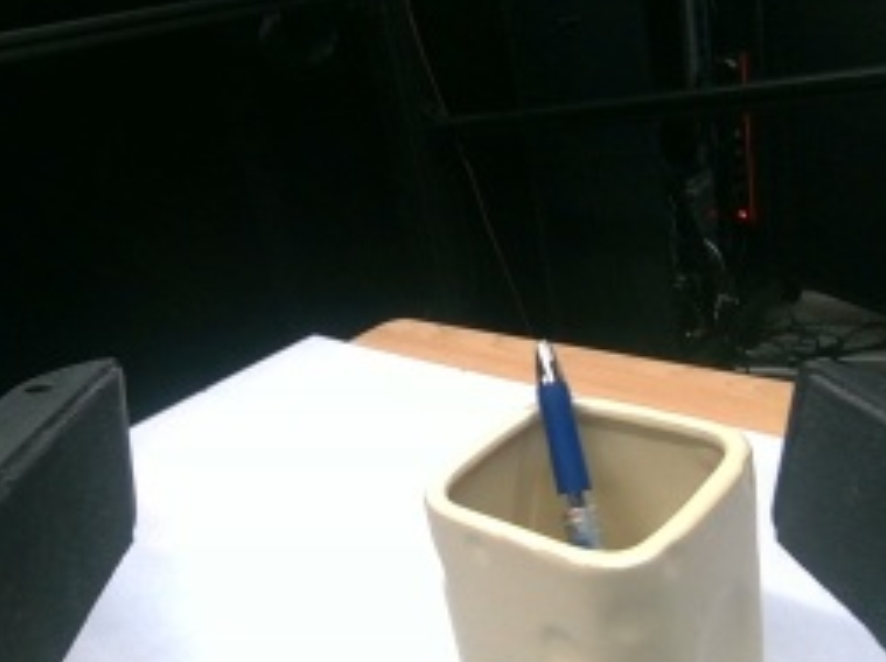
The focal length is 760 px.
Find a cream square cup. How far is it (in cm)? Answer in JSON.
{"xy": [611, 635], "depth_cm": 19.8}
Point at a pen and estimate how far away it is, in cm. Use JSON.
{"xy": [555, 397], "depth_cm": 25.3}
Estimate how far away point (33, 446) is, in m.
0.077
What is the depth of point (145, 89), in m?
1.296
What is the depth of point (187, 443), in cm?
57.8
